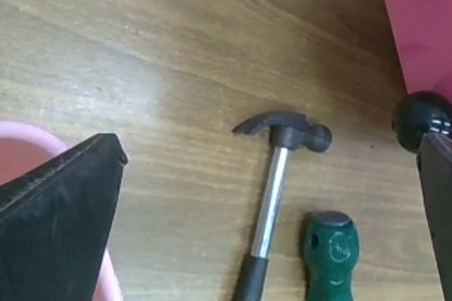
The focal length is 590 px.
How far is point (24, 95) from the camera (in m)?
0.259
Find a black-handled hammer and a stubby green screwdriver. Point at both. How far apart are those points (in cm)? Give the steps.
Black-handled hammer: at (259, 261), depth ≈ 33.2 cm
Stubby green screwdriver: at (328, 253), depth ≈ 35.0 cm
Offset across the image ≈ 4.0 cm
Depth offset = 35.0 - 33.2 = 1.8 cm
Distance = sqrt(offset across the image^2 + depth offset^2) = sqrt(4.0^2 + 1.8^2) = 4.4 cm
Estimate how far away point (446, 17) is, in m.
0.262
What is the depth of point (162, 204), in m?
0.303
